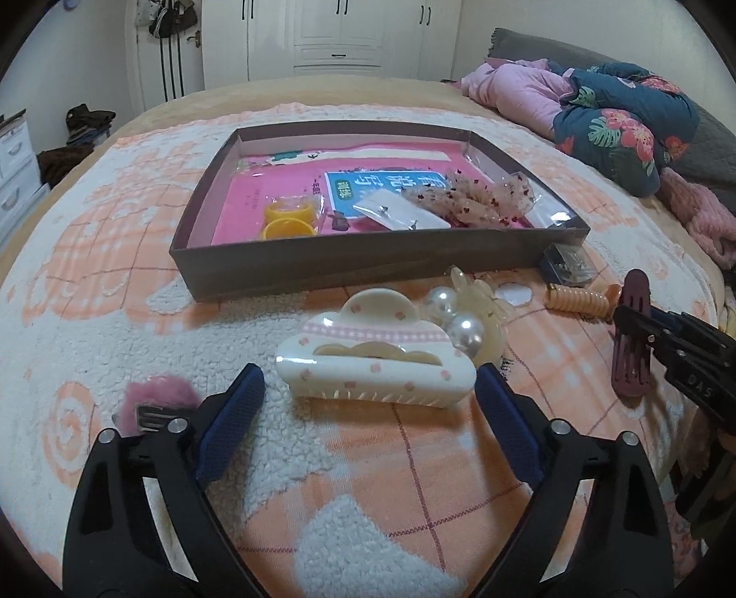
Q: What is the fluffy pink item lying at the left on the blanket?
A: A hair clip
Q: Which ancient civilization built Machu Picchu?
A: The Inca
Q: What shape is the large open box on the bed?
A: It is a shallow rectangular box.
Q: If I'm looking through this camera, how far away is the box seen at x=368, y=272?
A: 15.8 cm
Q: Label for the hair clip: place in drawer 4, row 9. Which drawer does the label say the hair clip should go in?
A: The label says it should go in drawer 4.
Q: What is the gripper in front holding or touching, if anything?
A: A white hair claw clip
